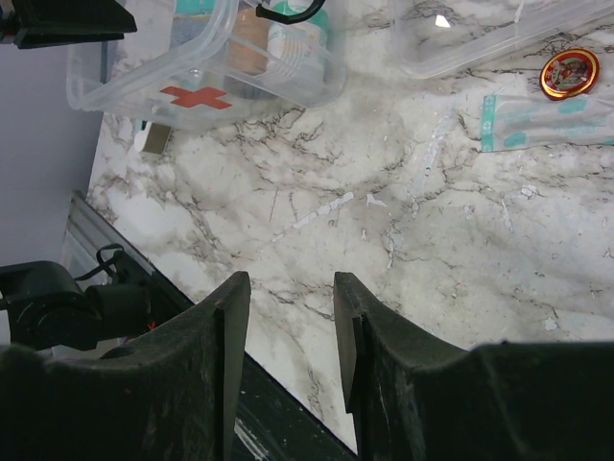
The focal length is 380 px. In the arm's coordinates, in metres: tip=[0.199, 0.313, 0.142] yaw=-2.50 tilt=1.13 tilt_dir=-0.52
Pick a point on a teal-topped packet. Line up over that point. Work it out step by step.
Teal-topped packet: pixel (516, 122)
Spot straight below the gripper: (421, 274)
Offset right in the image ~ 0.063 m
Offset up in the image ~ 0.083 m
Image right, in the arm's axes = (cos(yaw), sin(yaw)) = (cos(-2.50), sin(-2.50)) = (-0.801, -0.598)
Image up, in the arm's axes = (-sin(yaw), cos(yaw)) = (0.598, -0.801)
Move = offset right * image right + offset up * image up = 0.063 * (-0.801, -0.598) + 0.083 * (0.598, -0.801) = (-0.001, -0.104) m
Target = tip + move = (0.199, 0.313) + (-0.001, -0.104) = (0.198, 0.209) m
Distance to move = sqrt((-0.001)**2 + (-0.104)**2) = 0.104 m
Already lined up (within 0.02 m)? 0.104 >= 0.02, so no
